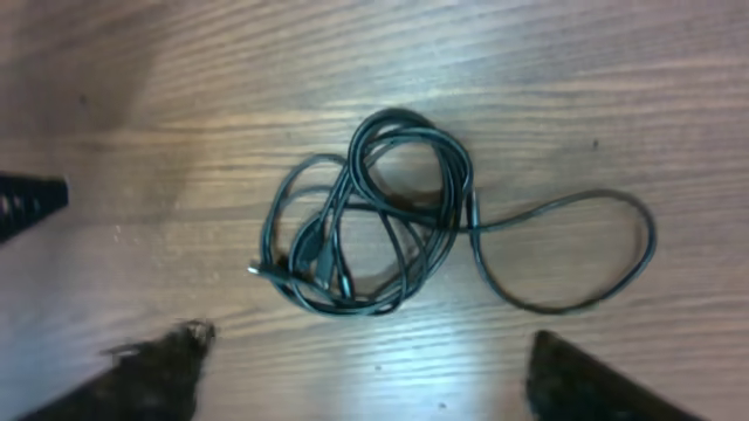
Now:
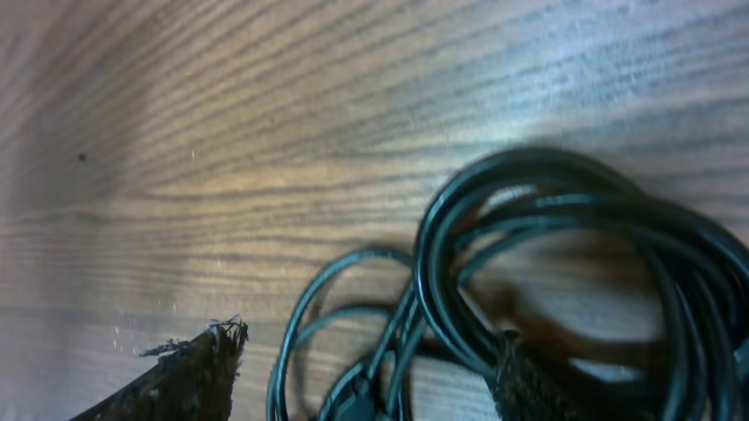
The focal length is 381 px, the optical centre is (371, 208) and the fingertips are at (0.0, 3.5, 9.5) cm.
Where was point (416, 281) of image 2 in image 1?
[349, 164]
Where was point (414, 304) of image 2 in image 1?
[346, 177]
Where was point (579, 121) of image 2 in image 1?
[416, 98]
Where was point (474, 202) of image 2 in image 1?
[374, 131]
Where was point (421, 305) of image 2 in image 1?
[350, 176]
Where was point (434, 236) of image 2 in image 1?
[356, 145]
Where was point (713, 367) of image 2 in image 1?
[455, 192]
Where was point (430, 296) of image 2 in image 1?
[355, 171]
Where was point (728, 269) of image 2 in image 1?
[462, 157]
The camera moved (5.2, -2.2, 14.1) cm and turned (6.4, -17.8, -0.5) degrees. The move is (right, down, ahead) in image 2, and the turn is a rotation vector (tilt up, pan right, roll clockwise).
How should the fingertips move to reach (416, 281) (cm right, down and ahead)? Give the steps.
In image 1: (349, 164)
Lens distortion: small
Without the rotation = (349, 164) rotated by (-6.4, 17.8, 0.5) degrees = (470, 207)
Disparity in y = 207 − 281 = -74 px
Pixels from centre = 207 − 208 = -1 px
Depth = (focal length × move down − pixels from centre × move ahead) / disparity = (381 × (-2.2) − (-1) × 14.1) / (-74) = (-838.2 − (-14.1)) / (-74) = -824.1 / (-74) = 11.1 cm
Right of the camera = (x − centre x) × depth / focal length = (416 − 371) × 11.1 / 381 = 1.3 cm
Down from the camera = (y − centre y) × depth / focal length = (281 − 208) × 11.1 / 381 = 2.1 cm
Offset = (right, down, depth) − fingertips = (1.3, 2.1, 11.1) − (0.0, 3.5, 9.5) = (1.3, -1.4, 1.6) cm
Would the fingertips close on that exact spot? no
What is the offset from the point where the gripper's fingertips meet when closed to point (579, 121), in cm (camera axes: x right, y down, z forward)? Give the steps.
In image 1: (416, 98)
Lens distortion: small, but the shift is too small to rely on once the turn is undone
Depth ≈ 11.4 cm
Right of the camera = (x − centre x) × depth / focal length = (579 − 371) × 11.4 / 381 = 6.2 cm
Down from the camera = (y − centre y) × depth / focal length = (121 − 208) × 11.4 / 381 = -2.6 cm
Offset = (right, down, depth) − fingertips = (6.2, -2.6, 11.4) − (0.0, 3.5, 9.5) = (6.2, -6.1, 1.9) cm
Would the fingertips close on that exact spot? no
